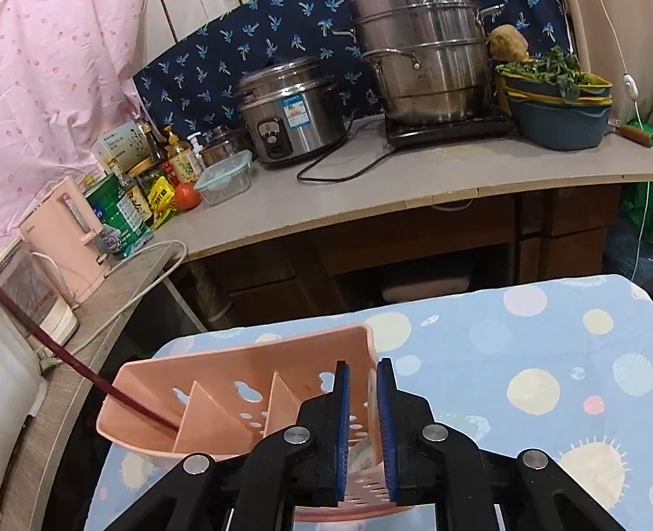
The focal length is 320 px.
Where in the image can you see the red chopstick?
(124,397)

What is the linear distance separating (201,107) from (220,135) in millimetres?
192

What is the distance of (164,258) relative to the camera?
1.866 feet

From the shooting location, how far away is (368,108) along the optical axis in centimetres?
96.8

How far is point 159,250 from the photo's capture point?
23.44 inches

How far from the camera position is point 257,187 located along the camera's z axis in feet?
2.465

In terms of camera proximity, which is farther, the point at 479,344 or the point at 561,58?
the point at 561,58

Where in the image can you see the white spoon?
[372,395]

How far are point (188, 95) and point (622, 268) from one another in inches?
57.92

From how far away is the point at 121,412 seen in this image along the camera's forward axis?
0.178 m

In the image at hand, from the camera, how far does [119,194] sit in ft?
2.232

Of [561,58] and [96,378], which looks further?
[561,58]

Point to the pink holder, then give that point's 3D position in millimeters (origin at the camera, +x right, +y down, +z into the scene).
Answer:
[254, 374], at (-44, 63, 180)

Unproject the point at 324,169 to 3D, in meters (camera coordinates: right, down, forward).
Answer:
(-0.007, -0.208, 0.688)

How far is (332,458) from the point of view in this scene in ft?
0.213

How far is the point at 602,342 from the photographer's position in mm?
213

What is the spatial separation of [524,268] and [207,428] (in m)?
0.737

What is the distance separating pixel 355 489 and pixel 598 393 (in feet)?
0.695

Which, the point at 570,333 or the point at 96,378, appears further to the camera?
the point at 570,333

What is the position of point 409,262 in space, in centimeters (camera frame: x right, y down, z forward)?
(26.6, -1.1, 101.9)
